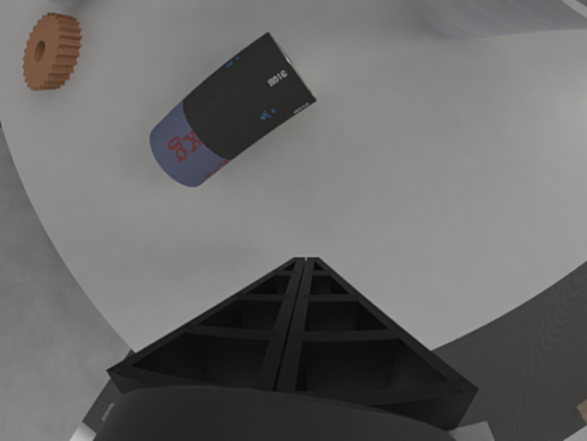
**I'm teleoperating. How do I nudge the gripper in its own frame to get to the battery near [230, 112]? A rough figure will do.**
2 centimeters left, 7 centimeters up, 1 centimeter back

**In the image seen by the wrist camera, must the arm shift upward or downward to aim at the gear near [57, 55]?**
up

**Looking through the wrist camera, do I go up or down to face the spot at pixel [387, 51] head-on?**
up

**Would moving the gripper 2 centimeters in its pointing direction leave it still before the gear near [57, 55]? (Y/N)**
N

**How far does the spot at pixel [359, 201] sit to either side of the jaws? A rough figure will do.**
2 centimeters right

